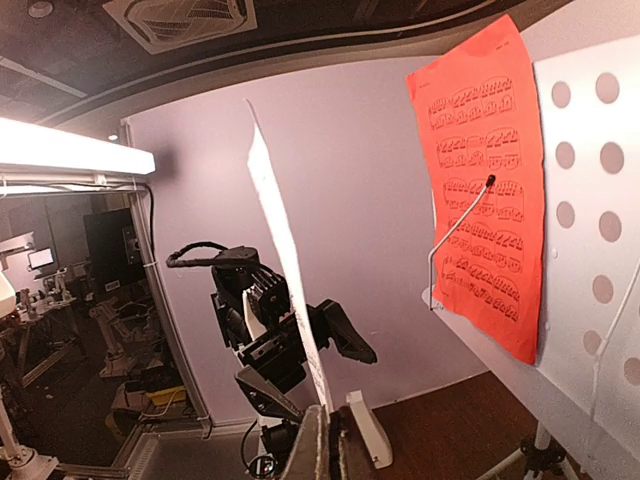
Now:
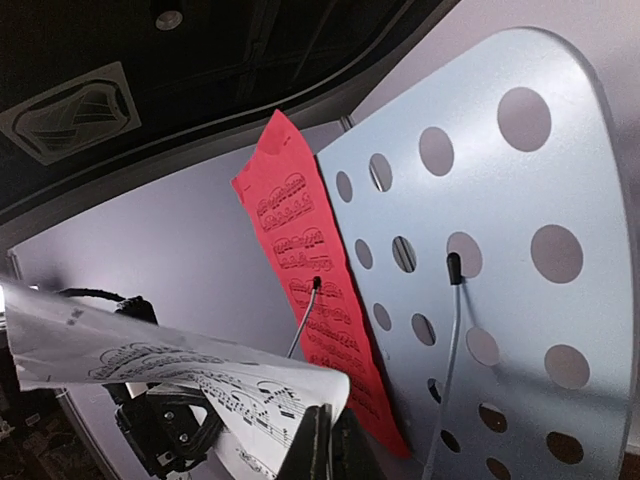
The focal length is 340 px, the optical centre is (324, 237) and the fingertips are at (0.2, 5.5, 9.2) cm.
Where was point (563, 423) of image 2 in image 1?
out of view
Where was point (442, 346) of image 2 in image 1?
[626, 242]
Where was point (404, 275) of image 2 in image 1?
[608, 176]
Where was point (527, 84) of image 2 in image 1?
out of view
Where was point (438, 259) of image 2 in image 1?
out of view
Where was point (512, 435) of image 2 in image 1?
out of view
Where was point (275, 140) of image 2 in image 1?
[487, 43]
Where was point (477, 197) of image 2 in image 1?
out of view
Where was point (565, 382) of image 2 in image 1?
out of view
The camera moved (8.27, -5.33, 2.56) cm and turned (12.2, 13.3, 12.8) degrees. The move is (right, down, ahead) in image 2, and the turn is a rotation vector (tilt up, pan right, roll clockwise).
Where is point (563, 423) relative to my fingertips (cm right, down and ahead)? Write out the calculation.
Match in image 1: out of view, so can't triangulate
Depth by eye ≈ 9.7 cm
Right of the camera ≈ 9.4 cm
Down from the camera ≈ 7.3 cm
From the fingertips = (right, down, depth) - fingertips = (9.4, 7.3, 9.7) - (0.2, 5.5, 9.2) = (9.2, 1.8, 0.5) cm
Between the fingers? no
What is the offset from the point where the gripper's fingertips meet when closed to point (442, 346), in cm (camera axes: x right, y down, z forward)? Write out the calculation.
Match in image 1: (626, 242)
Lens distortion: too large to triangulate
Depth by eye ≈ 16.3 cm
Right of the camera ≈ 6.1 cm
Down from the camera ≈ 5.6 cm
From the fingertips = (right, down, depth) - fingertips = (6.1, 5.6, 16.3) - (0.2, 5.5, 9.2) = (5.9, 0.1, 7.1) cm
Between the fingers? no
